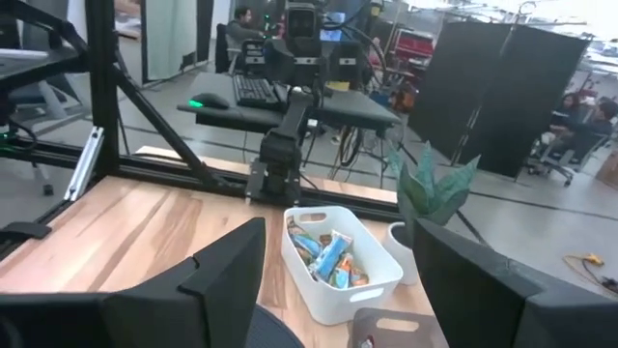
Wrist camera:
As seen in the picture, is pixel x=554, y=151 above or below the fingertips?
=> Pixel x=554, y=151 appears above the fingertips in the picture.
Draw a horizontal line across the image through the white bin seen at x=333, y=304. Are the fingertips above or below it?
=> The fingertips appear above the white bin seen at x=333, y=304 in the image.
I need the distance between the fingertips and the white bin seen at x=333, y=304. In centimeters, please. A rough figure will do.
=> 37 cm from the fingertips.
